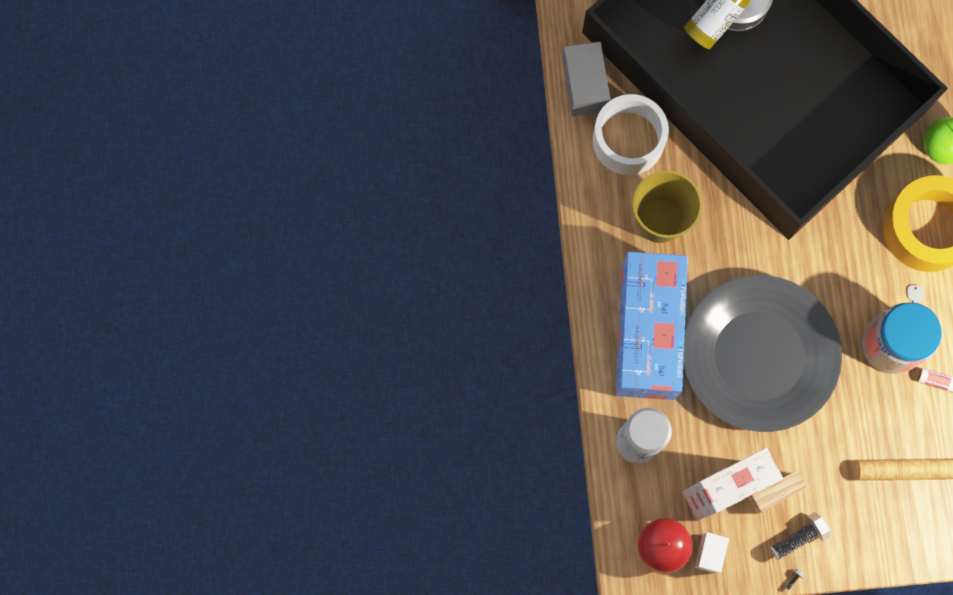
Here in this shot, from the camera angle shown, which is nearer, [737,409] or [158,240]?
[737,409]

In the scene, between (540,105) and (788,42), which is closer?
(788,42)

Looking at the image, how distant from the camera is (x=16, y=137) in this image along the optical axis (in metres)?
2.80

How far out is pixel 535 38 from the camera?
284.0cm

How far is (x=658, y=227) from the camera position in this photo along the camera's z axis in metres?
1.97

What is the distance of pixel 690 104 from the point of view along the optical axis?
6.579ft

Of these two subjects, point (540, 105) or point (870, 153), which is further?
point (540, 105)

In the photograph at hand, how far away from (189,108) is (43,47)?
29.4 centimetres

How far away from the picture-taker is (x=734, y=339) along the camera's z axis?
6.375ft

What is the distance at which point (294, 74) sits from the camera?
111.28 inches

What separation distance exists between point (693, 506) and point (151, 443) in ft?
3.81

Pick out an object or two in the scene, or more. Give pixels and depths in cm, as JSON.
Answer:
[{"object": "bolt", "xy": [794, 579], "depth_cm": 188.0}, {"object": "block", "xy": [585, 78], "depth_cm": 196.4}]

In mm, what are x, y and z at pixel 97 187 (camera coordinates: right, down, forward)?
(-677, -198, 2785)

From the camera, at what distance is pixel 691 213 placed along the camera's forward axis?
6.335 ft

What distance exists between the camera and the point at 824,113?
2.00 meters

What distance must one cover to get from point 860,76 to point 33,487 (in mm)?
1550

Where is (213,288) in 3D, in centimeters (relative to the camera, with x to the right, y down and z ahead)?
(-46.5, -1.6, 274.8)

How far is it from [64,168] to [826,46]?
4.670 feet
